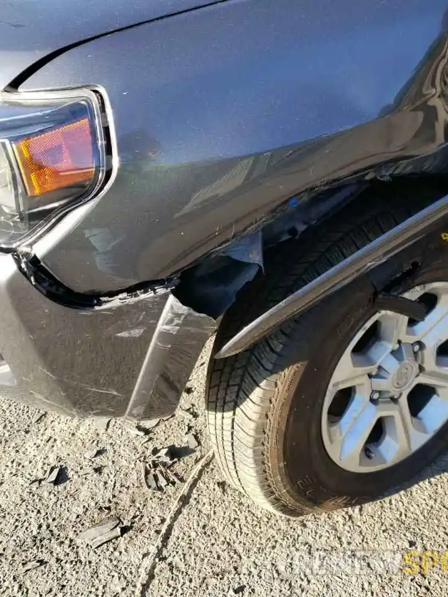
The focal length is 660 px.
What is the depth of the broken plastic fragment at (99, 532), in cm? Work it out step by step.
Opposite edges: (78, 540), (119, 519)
True size ≈ 14.7 cm
Size in pixels = sqrt((119 - 78)^2 + (540 - 519)^2) = 46 px
Distance from the camera = focal length * true size / size in pixels = 660 * 14.7 / 46 = 210.9 cm
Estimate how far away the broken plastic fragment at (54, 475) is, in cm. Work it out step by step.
Opposite edges: (42, 481), (63, 481)
True size ≈ 7.5 cm
Size in pixels = 63 - 42 = 21 px
Distance from the camera = focal length * true size / size in pixels = 660 * 7.5 / 21 = 235.7 cm
